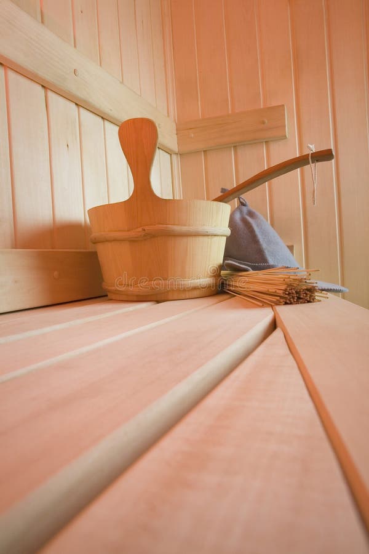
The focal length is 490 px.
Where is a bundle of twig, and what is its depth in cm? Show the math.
Pixel: (273, 286)
Edge pixels: (224, 282), (326, 293)
Apparent size = sqrt((326 - 224)^2 + (293 - 282)^2) = 103 px
Real size ≈ 17.0 cm
Distance from the camera = focal length * real size / apparent size = 490 * 17.0 / 103 = 80.9 cm
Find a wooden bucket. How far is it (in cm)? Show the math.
Pixel: (157, 234)
Edge pixels: (122, 123), (178, 298)
Apparent size = sqrt((178 - 122)^2 + (298 - 123)^2) = 184 px
Real size ≈ 31.4 cm
Distance from the camera = focal length * real size / apparent size = 490 * 31.4 / 184 = 83.6 cm
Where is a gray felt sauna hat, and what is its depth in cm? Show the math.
Pixel: (258, 245)
Edge pixels: (221, 191), (345, 292)
Apparent size = sqrt((345 - 221)^2 + (292 - 191)^2) = 160 px
Real size ≈ 35.9 cm
Distance from the camera = focal length * real size / apparent size = 490 * 35.9 / 160 = 109.9 cm
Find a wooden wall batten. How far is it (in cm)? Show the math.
Pixel: (232, 130)
Edge pixels: (177, 138), (285, 120)
Apparent size = sqrt((285 - 177)^2 + (138 - 120)^2) = 109 px
Real size ≈ 31.8 cm
Distance from the camera = focal length * real size / apparent size = 490 * 31.8 / 109 = 143.0 cm
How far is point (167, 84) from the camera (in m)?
1.477
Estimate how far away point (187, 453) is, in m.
0.345
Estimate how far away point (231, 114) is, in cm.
140.9
